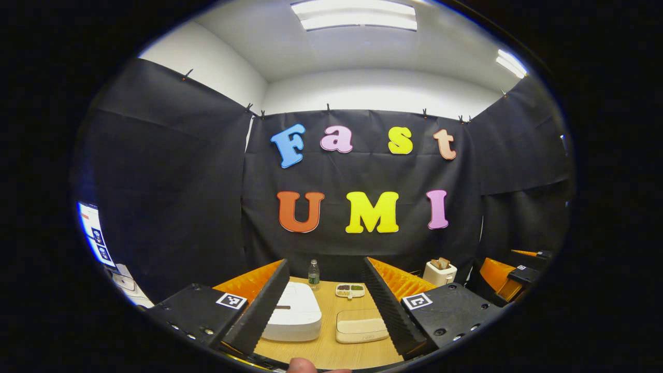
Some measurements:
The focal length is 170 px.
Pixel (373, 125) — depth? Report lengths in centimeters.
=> Roughly 105.6 cm.
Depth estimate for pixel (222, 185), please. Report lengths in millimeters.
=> Roughly 876 mm.
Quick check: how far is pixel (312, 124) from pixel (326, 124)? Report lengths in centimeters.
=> Roughly 10.3 cm.
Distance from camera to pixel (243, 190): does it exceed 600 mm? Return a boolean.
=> True
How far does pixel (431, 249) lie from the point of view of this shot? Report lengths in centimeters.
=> Roughly 84.8 cm.
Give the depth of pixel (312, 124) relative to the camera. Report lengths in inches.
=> Roughly 43.9 in.
